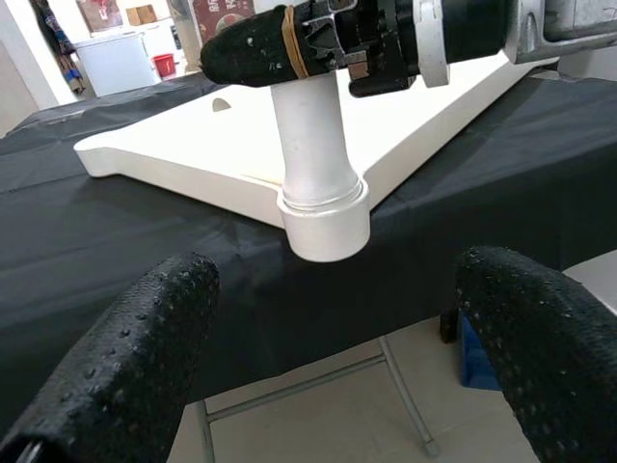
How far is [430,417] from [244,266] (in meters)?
0.757

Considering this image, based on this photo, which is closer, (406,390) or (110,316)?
(110,316)

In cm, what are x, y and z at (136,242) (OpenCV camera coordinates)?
(-12.3, 0.9, 27.6)

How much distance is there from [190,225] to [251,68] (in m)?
0.157

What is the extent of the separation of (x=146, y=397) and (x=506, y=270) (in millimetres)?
74

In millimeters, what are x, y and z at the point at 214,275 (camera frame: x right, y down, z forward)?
(-25, 11, 100)

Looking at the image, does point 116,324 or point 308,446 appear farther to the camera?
point 308,446

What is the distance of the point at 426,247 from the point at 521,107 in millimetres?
211

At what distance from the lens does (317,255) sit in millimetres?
217

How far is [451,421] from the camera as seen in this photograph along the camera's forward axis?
2.675 feet

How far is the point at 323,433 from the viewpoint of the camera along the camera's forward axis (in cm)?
82.8

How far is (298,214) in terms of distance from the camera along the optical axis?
0.670ft

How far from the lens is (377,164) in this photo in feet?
0.805

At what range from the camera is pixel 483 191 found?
0.253 m

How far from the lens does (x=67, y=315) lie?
22.5cm

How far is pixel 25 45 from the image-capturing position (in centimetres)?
105.8

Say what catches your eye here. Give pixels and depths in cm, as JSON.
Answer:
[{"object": "socket", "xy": [323, 217], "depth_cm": 19.9}]

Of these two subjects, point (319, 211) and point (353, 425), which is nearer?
point (319, 211)
